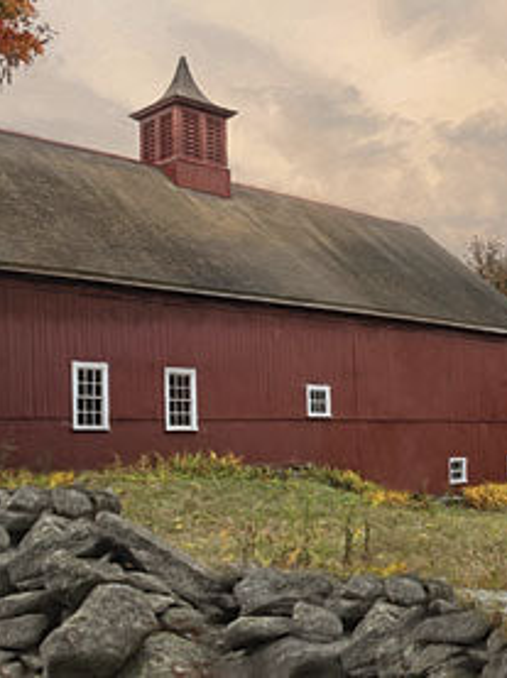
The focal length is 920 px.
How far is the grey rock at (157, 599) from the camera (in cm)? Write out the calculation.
Endpoints: (142, 596), (178, 602)
True span ~ 32.3 cm
Span in the image = sqrt((178 - 142)**2 + (602 - 596)**2) = 36 px
Distance from the camera = focal length * true span / span in the image = 920 * 32.3 / 36 = 825.4 cm
